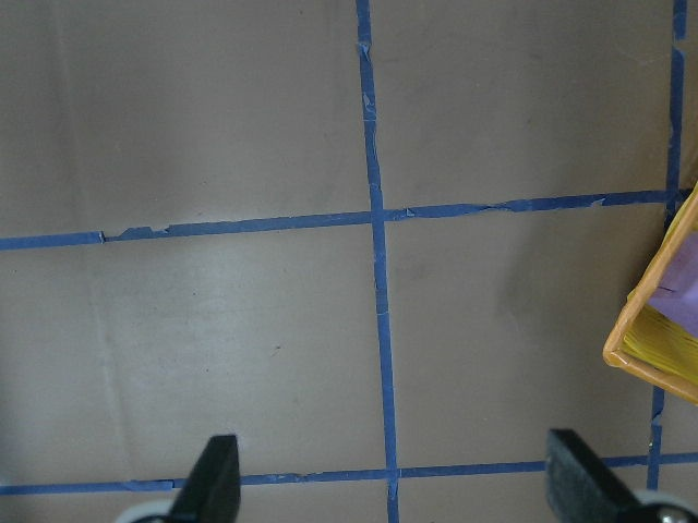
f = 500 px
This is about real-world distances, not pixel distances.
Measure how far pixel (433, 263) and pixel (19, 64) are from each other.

0.368 m

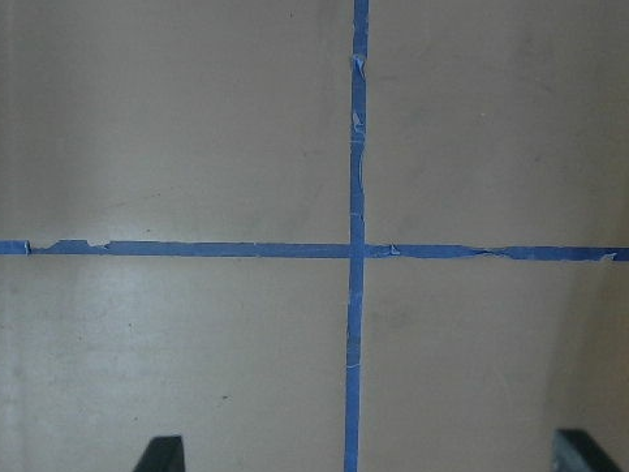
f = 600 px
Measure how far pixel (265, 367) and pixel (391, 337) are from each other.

0.094 m

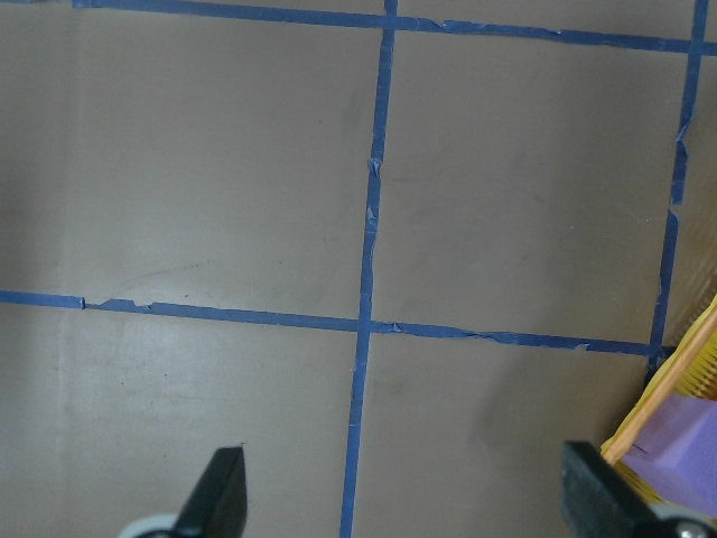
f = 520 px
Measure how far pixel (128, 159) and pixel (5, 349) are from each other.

0.192 m

